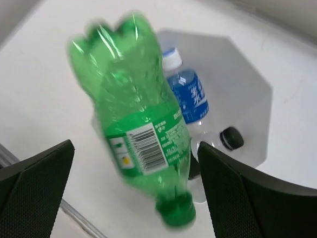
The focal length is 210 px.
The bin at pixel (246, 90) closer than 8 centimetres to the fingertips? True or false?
False
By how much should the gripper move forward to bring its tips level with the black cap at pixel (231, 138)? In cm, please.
9.1 centimetres
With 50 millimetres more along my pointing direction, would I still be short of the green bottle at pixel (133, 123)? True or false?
False
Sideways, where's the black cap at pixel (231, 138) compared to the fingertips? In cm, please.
Right by 13.1 centimetres
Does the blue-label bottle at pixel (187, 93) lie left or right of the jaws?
Right
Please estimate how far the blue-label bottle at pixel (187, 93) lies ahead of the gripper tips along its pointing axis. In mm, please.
152 millimetres
